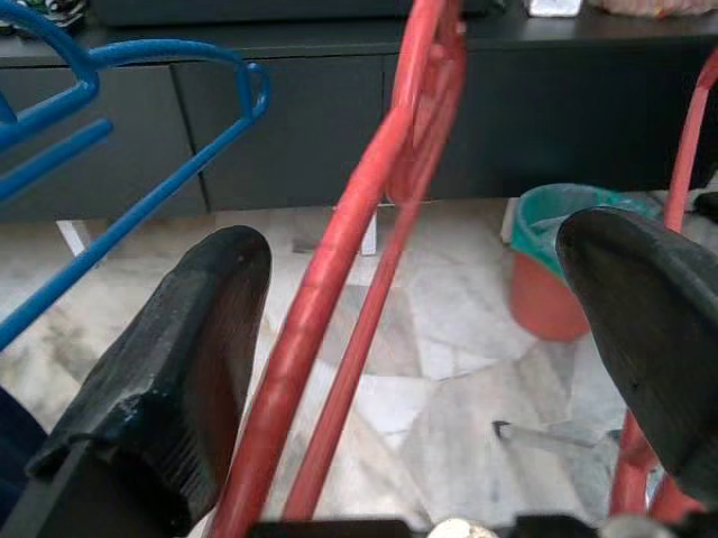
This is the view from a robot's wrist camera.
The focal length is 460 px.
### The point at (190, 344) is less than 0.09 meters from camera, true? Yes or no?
yes

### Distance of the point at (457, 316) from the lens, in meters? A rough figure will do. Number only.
0.99

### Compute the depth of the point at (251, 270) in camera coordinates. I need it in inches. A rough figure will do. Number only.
3

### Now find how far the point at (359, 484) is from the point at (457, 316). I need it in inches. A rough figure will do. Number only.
16

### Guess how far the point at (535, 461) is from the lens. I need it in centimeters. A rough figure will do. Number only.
77

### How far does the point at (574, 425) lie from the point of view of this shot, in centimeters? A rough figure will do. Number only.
80

